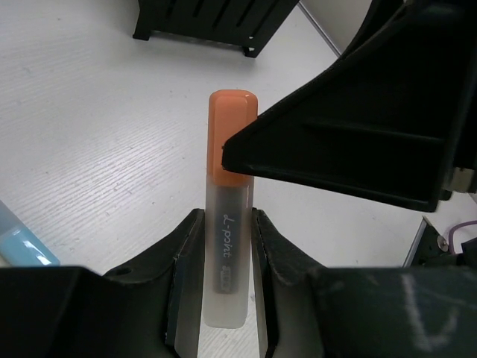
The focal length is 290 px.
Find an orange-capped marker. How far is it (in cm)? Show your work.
Position in the image: (232, 107)
Edge pixels: (225, 327), (233, 90)
Size in the image = √((233 - 225)² + (327 - 90)²) = 237 px
Real size ≈ 11.9 cm
Distance = focal length × real size / size in the image = 290 × 11.9 / 237 = 14.6 cm
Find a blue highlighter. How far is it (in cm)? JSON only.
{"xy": [22, 249], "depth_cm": 22.1}
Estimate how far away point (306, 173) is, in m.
0.113
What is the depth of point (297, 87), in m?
0.484
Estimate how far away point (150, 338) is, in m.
0.063
